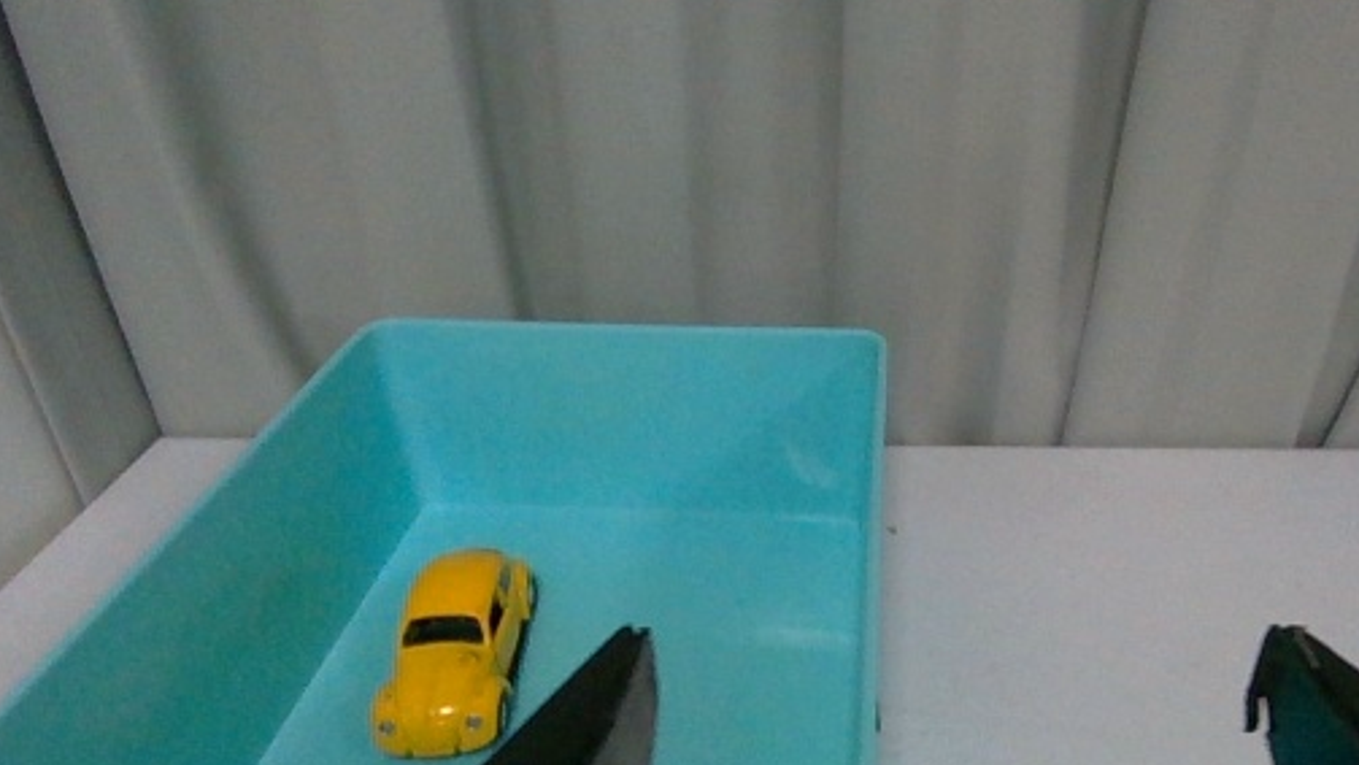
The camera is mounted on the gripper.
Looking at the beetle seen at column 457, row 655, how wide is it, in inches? Around 1.7 in.
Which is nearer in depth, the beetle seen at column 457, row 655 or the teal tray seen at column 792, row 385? The beetle.
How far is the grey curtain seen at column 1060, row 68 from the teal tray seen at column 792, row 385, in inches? Around 7.2 in.
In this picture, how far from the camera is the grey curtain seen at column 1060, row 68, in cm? Around 47.0 cm.
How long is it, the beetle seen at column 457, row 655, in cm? Around 8.7 cm.
